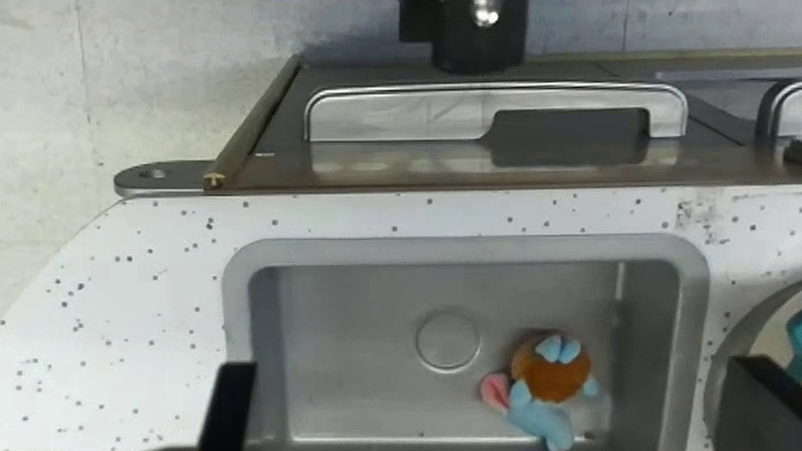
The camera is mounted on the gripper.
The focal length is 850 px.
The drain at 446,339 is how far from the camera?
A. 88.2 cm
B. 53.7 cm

B

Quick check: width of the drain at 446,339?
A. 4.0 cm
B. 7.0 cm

A

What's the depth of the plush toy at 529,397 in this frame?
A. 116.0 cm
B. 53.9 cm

B

